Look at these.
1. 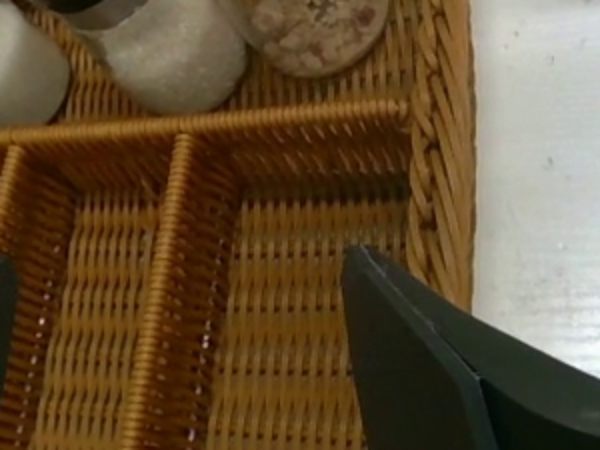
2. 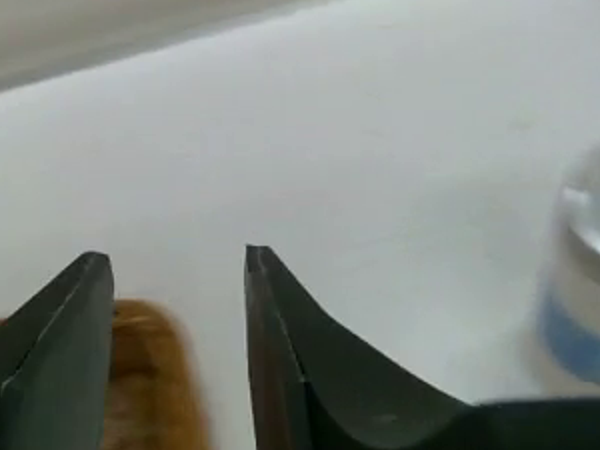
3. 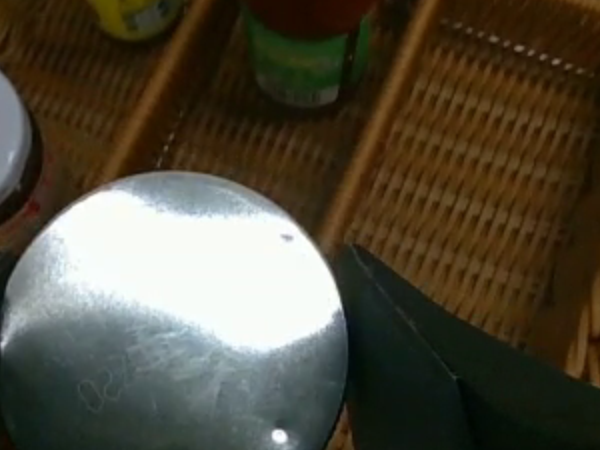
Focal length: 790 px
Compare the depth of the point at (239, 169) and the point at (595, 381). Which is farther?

I think the point at (239, 169).

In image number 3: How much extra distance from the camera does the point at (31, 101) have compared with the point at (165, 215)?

Depth difference is 9.1 inches.

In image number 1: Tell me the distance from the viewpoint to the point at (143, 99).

Approximately 13.5 inches.

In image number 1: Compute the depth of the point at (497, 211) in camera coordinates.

The point at (497, 211) sits about 12.2 inches away.

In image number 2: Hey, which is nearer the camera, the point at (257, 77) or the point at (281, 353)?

The nearer one is the point at (281, 353).

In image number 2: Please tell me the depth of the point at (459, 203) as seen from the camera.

Close to 18.5 inches.

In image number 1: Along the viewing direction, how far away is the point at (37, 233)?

Roughly 13.3 inches.

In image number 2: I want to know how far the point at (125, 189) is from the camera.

Its depth is about 19.9 inches.

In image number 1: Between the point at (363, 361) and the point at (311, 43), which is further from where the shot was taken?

The point at (311, 43) is the more distant one.

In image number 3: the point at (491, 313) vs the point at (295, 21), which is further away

The point at (491, 313), by depth.

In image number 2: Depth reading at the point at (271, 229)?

Somewhere near 18.8 inches.

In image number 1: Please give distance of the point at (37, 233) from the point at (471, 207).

Straight line: 7.2 inches.

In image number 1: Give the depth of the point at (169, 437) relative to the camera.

It's 11.1 inches away.

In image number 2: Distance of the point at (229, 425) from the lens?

Approximately 16.6 inches.

